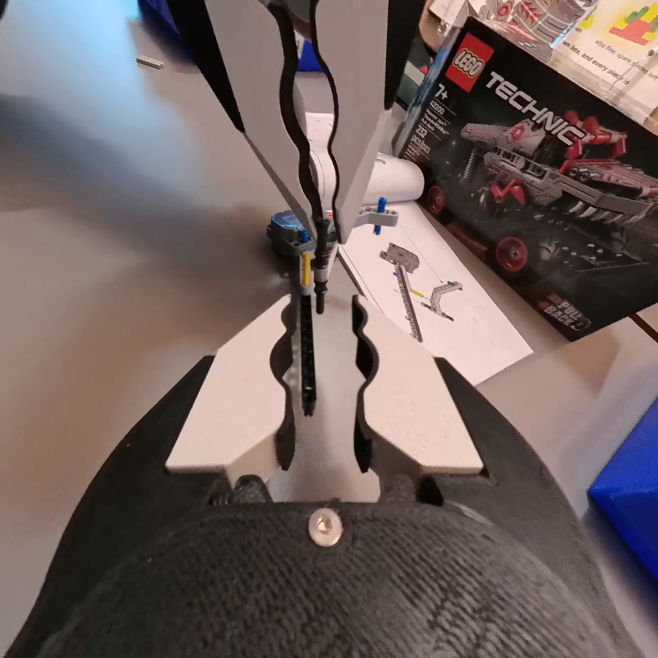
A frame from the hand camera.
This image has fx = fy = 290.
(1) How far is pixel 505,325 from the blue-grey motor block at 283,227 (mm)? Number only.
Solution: 214
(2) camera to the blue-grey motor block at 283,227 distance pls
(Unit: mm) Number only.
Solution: 210
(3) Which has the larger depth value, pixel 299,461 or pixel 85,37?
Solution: pixel 85,37
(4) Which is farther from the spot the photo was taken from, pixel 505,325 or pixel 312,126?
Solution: pixel 312,126
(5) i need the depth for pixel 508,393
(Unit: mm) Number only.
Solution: 233
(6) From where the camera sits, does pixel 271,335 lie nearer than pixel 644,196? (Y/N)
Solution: Y
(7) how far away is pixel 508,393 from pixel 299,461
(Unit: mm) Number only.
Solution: 173
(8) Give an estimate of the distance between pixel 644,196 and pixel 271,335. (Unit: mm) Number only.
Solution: 282
